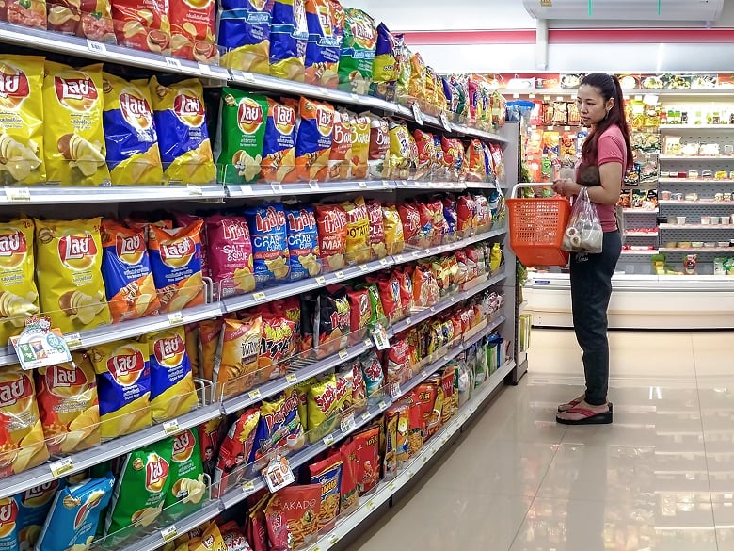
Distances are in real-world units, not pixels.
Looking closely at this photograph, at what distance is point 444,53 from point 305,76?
7713mm

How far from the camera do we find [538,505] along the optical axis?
12.6 feet

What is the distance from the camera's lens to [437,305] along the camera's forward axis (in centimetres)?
449

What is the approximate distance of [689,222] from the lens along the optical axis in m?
9.36

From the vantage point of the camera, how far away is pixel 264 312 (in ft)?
9.36

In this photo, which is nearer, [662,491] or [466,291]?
[662,491]

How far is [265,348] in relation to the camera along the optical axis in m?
2.78

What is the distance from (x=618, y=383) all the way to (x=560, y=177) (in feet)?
5.73

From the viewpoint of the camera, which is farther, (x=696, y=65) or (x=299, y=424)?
(x=696, y=65)

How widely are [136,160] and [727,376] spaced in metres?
5.61

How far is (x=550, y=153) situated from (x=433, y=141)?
509cm

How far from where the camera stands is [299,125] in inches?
115

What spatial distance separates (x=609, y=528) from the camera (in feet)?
11.7

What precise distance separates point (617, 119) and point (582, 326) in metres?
1.22

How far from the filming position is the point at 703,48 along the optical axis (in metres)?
9.85

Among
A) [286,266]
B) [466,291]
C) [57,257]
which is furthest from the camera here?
[466,291]

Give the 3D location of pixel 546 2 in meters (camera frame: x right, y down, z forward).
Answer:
(1.84, -2.80, 8.58)

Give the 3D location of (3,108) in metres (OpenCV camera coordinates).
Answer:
(-0.82, -0.38, 1.85)

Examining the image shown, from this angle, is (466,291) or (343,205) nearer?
(343,205)

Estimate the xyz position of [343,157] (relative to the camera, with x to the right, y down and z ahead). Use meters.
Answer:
(-0.09, -0.46, 3.22)

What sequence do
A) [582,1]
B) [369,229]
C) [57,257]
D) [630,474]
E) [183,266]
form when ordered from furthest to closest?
[582,1]
[630,474]
[369,229]
[183,266]
[57,257]

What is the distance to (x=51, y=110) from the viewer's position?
1981 millimetres

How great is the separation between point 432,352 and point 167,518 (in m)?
2.19
